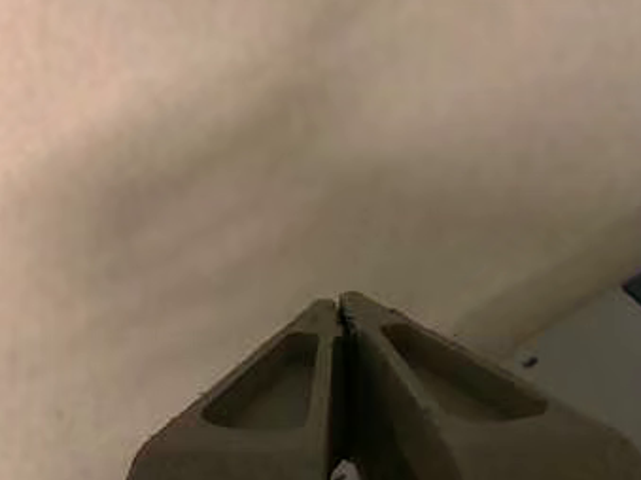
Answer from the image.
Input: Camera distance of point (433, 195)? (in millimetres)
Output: ~198 millimetres
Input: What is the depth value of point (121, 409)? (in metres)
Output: ~0.211 metres
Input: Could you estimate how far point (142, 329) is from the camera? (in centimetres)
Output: ~20.5 centimetres
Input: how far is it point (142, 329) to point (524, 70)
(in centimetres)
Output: ~11.2 centimetres
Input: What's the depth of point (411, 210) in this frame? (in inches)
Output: ~7.8 inches
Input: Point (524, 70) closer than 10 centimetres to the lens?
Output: No
